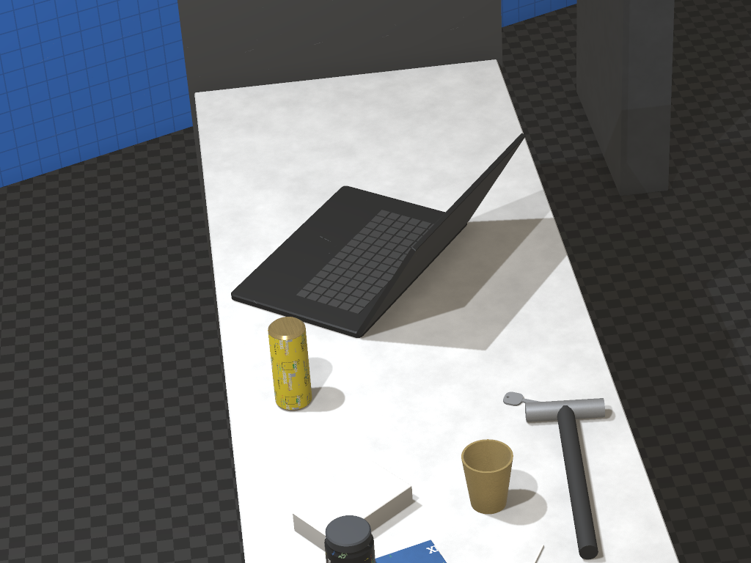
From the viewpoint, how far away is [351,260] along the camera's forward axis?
3201mm

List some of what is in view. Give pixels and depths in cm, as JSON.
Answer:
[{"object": "laptop", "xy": [359, 255], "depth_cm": 321.1}, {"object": "can", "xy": [290, 363], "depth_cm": 286.9}]

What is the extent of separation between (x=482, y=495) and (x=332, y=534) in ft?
0.937

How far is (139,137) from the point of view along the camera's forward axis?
17.493ft

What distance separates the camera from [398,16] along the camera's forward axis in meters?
3.651

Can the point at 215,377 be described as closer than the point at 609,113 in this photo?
Yes

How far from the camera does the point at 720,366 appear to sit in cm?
443.8

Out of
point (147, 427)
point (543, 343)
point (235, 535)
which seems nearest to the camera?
point (543, 343)

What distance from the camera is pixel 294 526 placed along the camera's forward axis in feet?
8.888

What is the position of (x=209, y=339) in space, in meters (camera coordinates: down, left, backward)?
(0.132, 0.375, -4.619)

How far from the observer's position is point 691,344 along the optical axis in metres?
4.505

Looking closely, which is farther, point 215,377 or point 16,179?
point 16,179

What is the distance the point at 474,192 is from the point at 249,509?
2.012ft

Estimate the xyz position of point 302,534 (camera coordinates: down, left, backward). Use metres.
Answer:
(0.335, 0.097, -2.702)

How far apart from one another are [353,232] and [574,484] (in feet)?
2.338

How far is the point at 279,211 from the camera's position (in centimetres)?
335.1

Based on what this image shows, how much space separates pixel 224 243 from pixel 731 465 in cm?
138.5

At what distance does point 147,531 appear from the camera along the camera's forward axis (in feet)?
13.457
